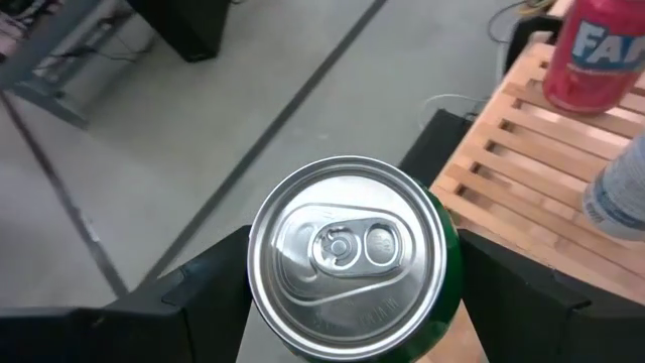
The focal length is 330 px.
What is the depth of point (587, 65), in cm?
24.6
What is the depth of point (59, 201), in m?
2.082
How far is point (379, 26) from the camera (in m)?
1.803
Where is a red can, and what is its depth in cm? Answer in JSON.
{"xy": [599, 56], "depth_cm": 23.5}
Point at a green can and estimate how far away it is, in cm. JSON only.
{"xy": [355, 267], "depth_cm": 8.4}
